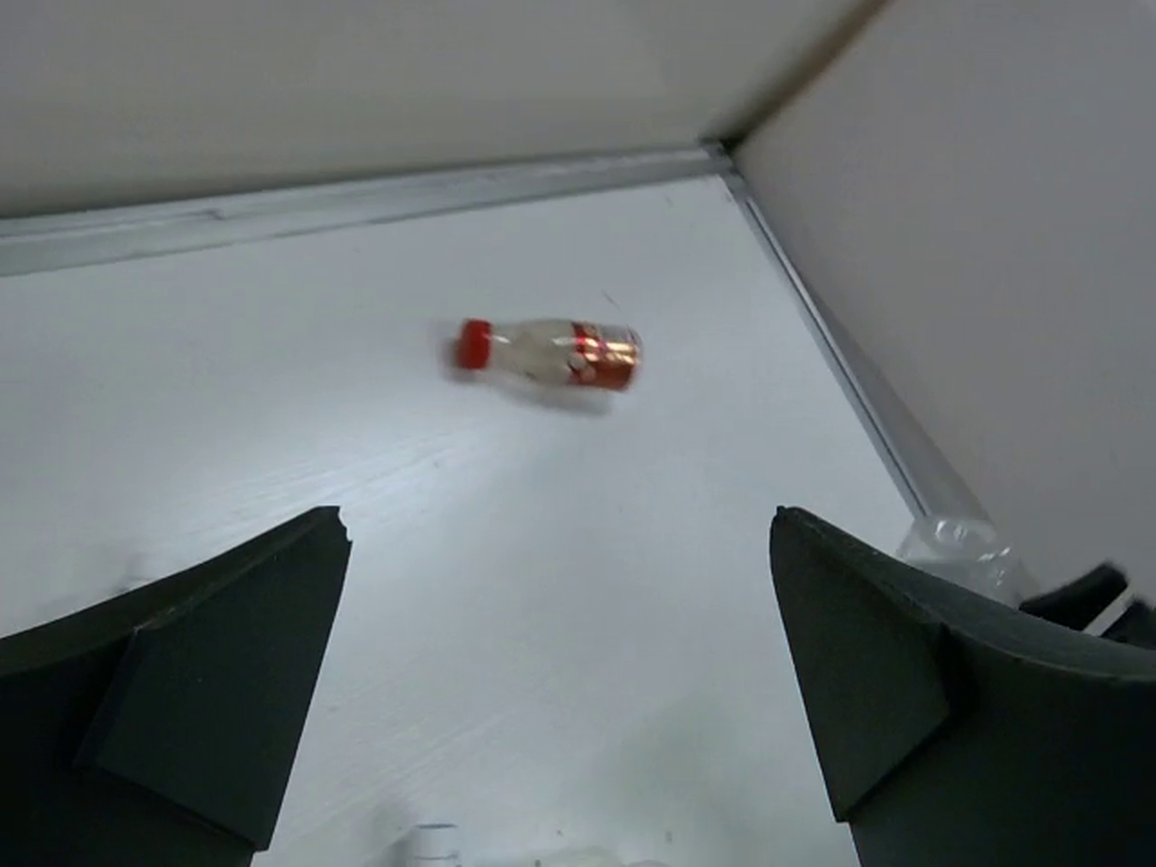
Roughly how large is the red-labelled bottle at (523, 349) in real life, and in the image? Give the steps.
Physical span ≈ 15.1 cm
Opposite edges: (457, 344), (639, 358)
Apparent span = √((639 - 457)² + (358 - 344)²) = 183 px
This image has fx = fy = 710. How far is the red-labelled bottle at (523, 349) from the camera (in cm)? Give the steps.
Depth = focal length · physical span / apparent span = 710 · 15.1 / 183 = 58.6 cm
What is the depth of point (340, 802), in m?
0.422
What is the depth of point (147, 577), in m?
0.414
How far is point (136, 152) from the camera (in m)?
0.478
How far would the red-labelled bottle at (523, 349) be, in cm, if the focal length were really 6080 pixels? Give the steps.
Depth = focal length · physical span / apparent span = 6080 · 15.1 / 183 = 501.7 cm
